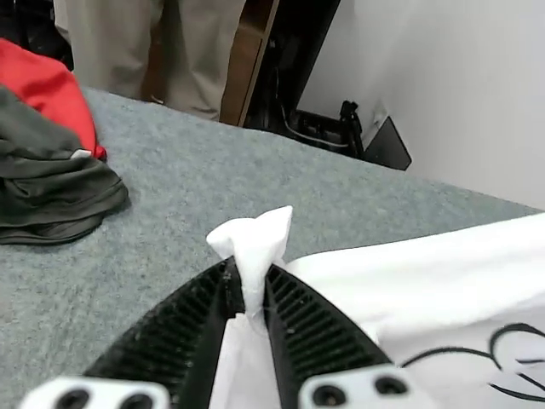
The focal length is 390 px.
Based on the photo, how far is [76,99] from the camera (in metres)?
0.49

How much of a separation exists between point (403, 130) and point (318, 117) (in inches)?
17.22

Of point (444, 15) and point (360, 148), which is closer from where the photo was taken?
point (444, 15)

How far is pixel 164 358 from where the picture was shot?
0.285ft

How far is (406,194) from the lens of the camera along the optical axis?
1.927 ft

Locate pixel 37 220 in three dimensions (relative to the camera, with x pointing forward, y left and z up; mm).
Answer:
(368, 212, -19)

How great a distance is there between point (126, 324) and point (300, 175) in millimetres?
306

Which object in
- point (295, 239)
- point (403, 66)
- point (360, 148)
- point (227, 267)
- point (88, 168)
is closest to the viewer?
point (227, 267)

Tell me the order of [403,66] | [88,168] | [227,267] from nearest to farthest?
1. [227,267]
2. [88,168]
3. [403,66]

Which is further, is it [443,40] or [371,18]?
[371,18]

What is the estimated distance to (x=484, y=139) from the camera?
0.88 m

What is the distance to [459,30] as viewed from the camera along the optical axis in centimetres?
100.4

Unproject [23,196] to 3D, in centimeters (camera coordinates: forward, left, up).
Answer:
(36.4, 22.3, 0.4)

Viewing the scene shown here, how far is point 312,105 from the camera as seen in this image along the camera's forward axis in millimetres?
1534

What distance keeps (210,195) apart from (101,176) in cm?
12.8

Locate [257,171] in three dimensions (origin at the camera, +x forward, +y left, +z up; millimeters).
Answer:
(529, 6, 40)

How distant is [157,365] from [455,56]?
113.8cm

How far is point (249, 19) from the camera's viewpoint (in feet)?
3.14

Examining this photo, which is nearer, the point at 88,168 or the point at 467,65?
the point at 88,168

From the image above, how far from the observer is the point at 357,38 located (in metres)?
1.34

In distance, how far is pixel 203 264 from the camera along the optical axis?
1.327 feet

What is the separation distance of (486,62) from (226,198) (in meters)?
0.78

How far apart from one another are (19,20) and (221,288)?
6.747 ft
